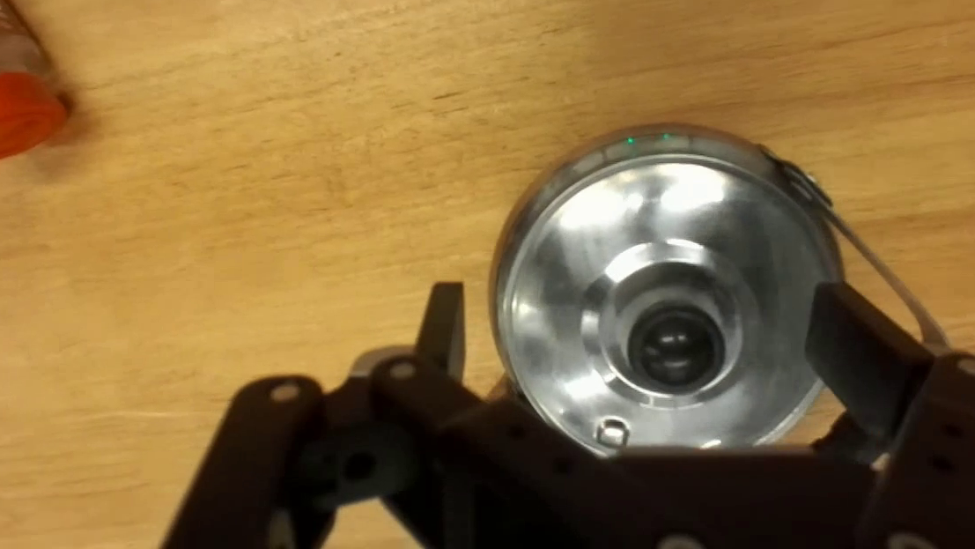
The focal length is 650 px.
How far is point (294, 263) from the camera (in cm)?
27.9
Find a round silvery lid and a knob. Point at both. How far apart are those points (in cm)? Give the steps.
Round silvery lid: at (568, 267), depth ~ 17.9 cm
Knob: at (675, 346), depth ~ 16.8 cm
Difference across the image ~ 3.4 cm
Depth difference = 17.9 - 16.8 = 1.1 cm
Straight-line distance = sqrt(difference across the image**2 + depth difference**2) = sqrt(3.4**2 + 1.1**2) = 3.6 cm
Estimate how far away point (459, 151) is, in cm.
26.2
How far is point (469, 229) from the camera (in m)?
0.27
